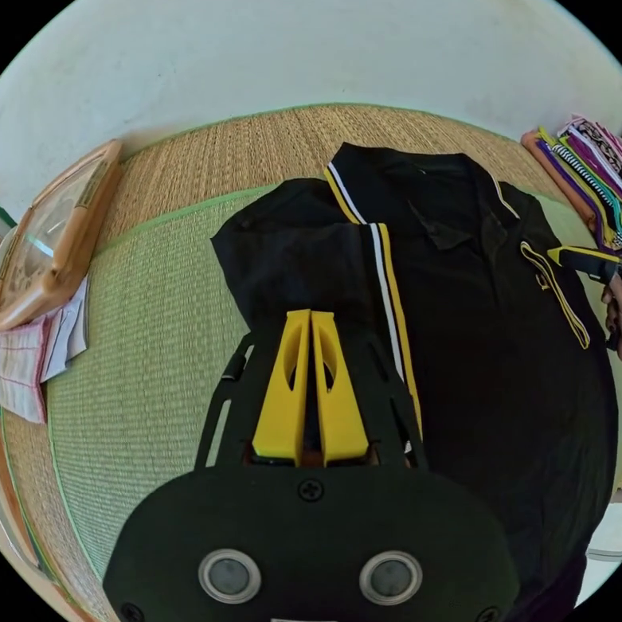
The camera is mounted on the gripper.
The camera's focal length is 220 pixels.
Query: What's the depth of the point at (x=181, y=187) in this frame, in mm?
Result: 233
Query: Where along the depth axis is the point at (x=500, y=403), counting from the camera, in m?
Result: 0.144
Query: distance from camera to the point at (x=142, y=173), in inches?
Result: 10.1
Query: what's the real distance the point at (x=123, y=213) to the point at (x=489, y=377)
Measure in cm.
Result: 46.0
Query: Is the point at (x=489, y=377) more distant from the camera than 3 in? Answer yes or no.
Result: yes
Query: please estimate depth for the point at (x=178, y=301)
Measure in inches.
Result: 7.1
